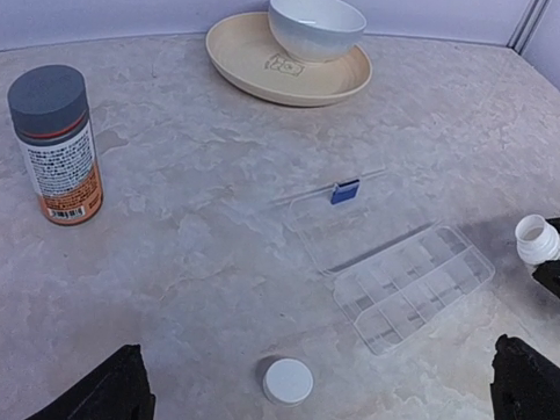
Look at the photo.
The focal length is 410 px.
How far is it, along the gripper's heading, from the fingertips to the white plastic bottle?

14.0 cm

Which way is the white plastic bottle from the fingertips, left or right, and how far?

right 15.5 cm

